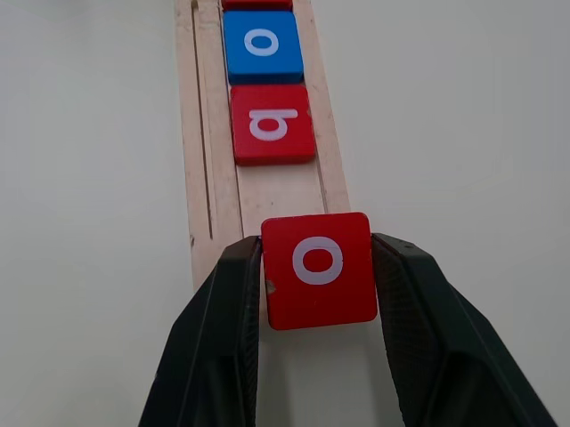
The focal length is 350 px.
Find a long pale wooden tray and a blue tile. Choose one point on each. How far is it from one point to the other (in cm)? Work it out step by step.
Long pale wooden tray: pixel (232, 197), depth ≈ 12.8 cm
Blue tile: pixel (262, 39), depth ≈ 13.7 cm
Offset in the image plane ≈ 6.4 cm
Depth offset = 13.7 - 12.8 = 0.9 cm
Distance = √(offset in the image plane² + depth offset²) = √(6.4² + 0.9²) = 6.5 cm
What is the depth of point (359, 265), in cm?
9.5
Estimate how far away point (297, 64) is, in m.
0.14
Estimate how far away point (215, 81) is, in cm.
13.9
